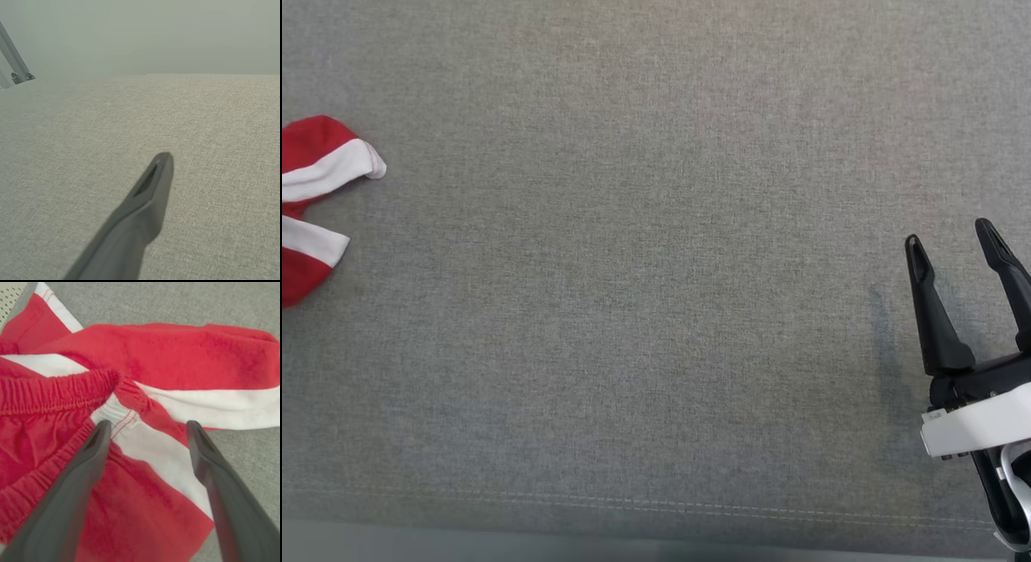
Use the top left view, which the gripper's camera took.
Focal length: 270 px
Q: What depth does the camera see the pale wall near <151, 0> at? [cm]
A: 69.8
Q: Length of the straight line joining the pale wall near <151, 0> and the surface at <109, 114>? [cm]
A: 45.5
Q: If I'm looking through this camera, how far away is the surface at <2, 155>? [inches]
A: 14.7
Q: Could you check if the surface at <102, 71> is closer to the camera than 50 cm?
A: No.
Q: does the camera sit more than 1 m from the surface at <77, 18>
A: No.
